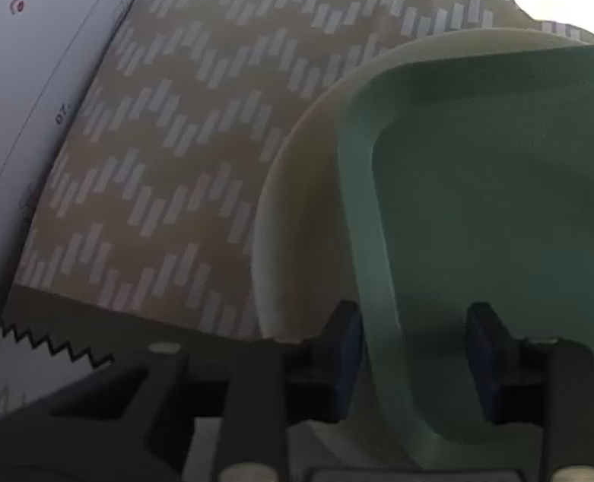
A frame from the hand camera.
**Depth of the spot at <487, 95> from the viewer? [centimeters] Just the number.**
17.8

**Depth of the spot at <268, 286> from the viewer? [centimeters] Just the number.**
17.4

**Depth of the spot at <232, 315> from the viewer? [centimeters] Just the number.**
19.6

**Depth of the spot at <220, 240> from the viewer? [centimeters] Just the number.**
20.8

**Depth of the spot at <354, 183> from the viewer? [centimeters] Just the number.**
17.1

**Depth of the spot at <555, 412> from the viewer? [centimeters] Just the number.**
7.4

